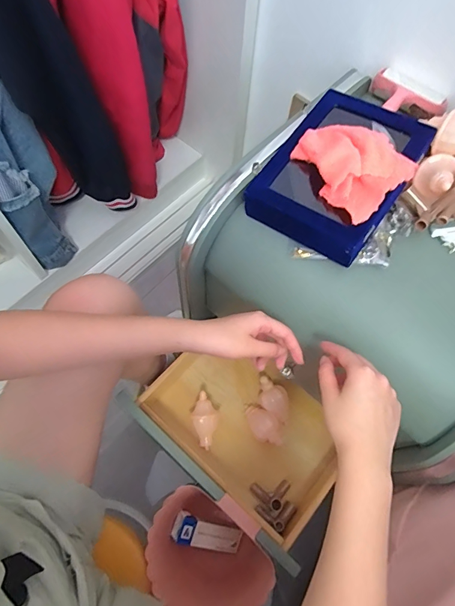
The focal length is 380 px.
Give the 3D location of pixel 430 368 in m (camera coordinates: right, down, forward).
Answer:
(0.254, 0.082, 0.479)

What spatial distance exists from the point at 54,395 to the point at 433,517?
1.612 ft

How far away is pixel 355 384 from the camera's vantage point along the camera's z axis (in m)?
0.366

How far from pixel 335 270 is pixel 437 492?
30.8 cm

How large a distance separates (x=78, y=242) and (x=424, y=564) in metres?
0.911

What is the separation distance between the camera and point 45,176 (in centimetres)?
72.8

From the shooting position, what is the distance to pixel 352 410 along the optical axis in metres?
0.357

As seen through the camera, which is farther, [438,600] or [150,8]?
[150,8]

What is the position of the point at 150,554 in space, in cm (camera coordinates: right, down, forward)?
(-11.1, 36.1, 55.0)

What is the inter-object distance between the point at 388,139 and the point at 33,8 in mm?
534

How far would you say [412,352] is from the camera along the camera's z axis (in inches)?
19.38

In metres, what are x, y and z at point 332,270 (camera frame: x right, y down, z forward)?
(0.141, -0.043, 0.517)

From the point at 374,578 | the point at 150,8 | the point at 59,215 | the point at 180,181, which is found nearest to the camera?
the point at 374,578

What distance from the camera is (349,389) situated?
367mm

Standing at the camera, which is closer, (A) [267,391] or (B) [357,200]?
(B) [357,200]

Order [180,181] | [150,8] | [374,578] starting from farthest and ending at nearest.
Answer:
[180,181] > [150,8] > [374,578]

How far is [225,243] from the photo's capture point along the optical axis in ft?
1.783

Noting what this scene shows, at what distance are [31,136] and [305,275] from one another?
0.515m

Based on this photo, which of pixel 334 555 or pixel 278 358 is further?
pixel 278 358

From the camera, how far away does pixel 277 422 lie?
684mm

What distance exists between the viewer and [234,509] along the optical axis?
1.864 ft

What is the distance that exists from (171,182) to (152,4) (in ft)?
1.376

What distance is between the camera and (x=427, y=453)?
1.480 ft
